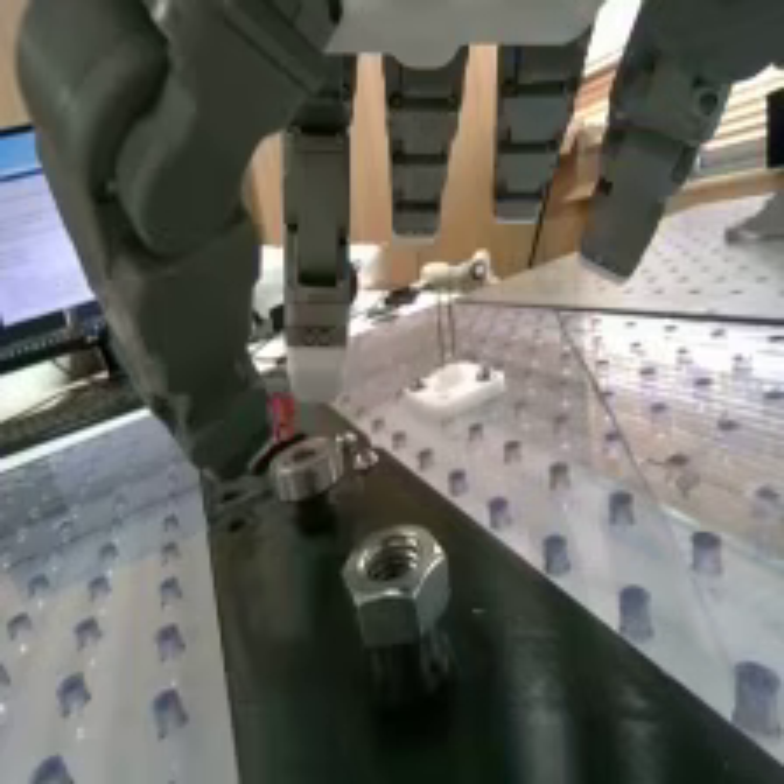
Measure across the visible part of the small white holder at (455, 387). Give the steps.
Physical size ≈ 4.4 cm
Edge pixels: (411, 403), (500, 373)
Size in the image = √((500 − 411)² + (403 − 373)²) = 94 px
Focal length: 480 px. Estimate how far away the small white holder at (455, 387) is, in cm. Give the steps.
Depth = focal length × physical size ÷ size in the image = 480 × 4.4 ÷ 94 = 22.5 cm
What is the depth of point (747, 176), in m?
2.180
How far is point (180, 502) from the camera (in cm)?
21.7
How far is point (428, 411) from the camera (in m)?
0.224
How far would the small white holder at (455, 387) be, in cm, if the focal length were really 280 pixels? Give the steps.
Depth = focal length × physical size ÷ size in the image = 280 × 4.4 ÷ 94 = 13.1 cm
